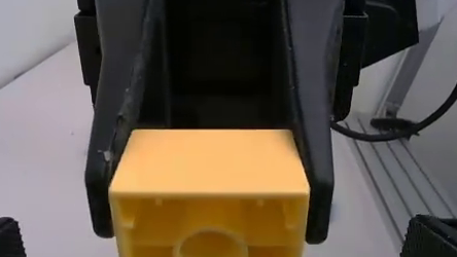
how far left right up down to get on the yellow block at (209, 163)
A) left 0.002 meters / down 0.033 meters B) left 0.002 meters / up 0.033 meters
-> B
